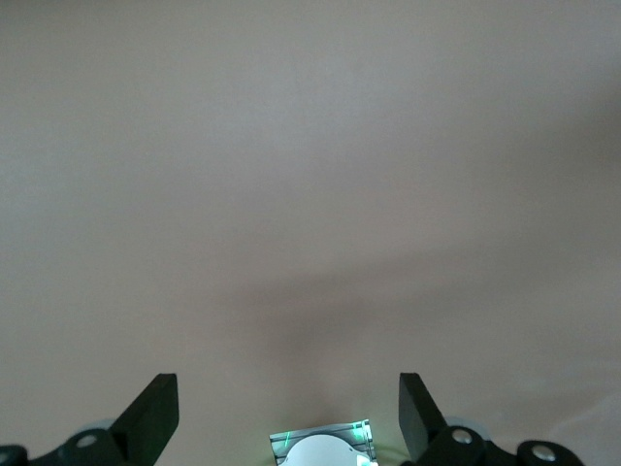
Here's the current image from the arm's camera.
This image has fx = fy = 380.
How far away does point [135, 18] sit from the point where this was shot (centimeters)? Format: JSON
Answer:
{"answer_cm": 59.3}
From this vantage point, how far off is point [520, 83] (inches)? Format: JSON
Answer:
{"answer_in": 23.5}
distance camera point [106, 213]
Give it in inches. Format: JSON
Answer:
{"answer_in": 25.8}
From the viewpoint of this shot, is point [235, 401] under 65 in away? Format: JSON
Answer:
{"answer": true}
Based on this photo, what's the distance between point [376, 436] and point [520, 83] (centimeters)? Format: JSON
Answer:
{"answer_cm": 67.7}
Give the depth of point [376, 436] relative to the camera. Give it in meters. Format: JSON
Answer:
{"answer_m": 0.723}
